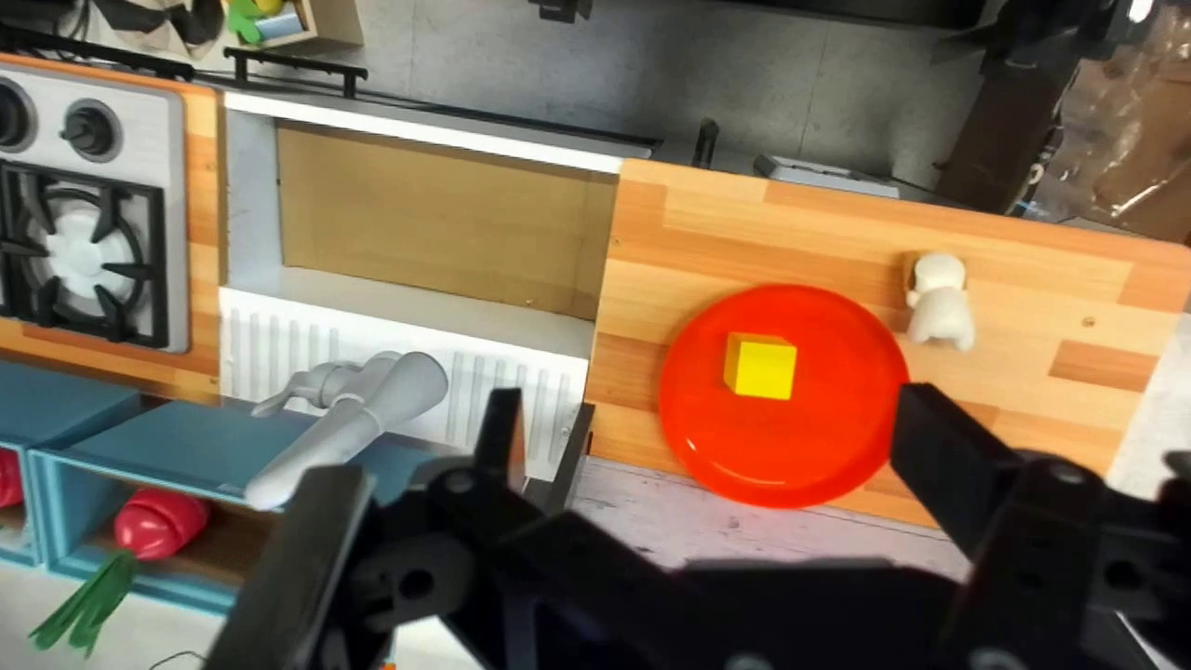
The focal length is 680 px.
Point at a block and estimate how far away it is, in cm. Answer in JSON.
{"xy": [764, 369], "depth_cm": 50.4}
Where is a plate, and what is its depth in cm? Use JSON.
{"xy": [819, 443], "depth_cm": 54.3}
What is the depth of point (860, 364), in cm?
52.1
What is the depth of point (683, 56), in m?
1.053
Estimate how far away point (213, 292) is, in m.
0.612
